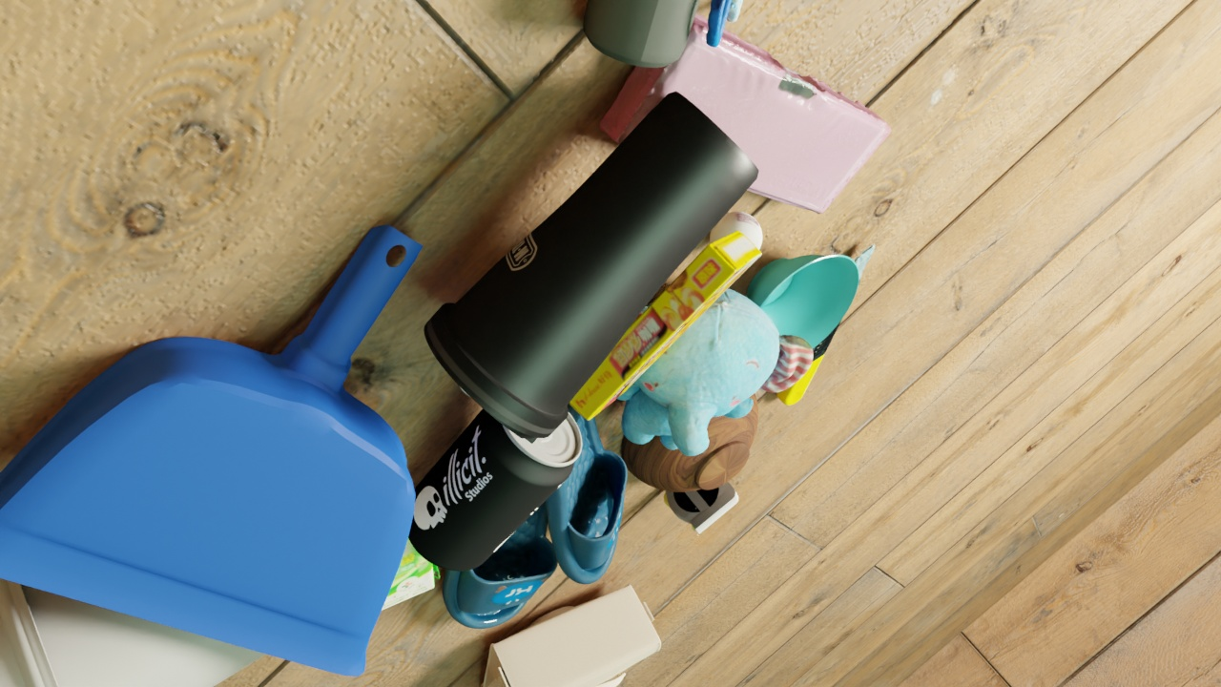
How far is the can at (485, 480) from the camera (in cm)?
66.3
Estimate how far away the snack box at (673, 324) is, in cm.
59.8
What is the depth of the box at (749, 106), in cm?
61.3
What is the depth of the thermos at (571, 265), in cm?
53.7
